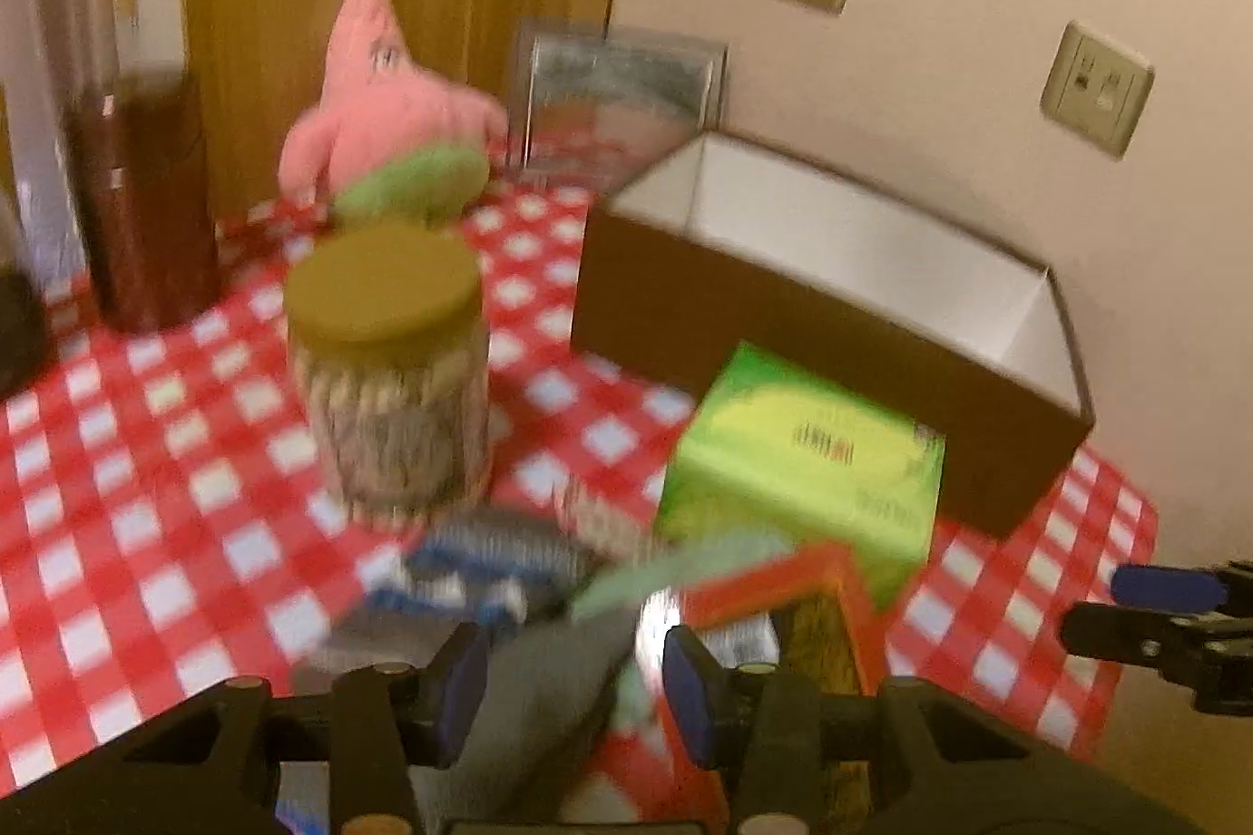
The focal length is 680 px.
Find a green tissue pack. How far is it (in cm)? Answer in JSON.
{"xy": [782, 446], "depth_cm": 31.5}
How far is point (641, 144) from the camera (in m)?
0.65
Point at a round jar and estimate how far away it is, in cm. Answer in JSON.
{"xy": [384, 307], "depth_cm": 27.2}
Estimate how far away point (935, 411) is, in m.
0.36
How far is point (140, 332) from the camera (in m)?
0.43
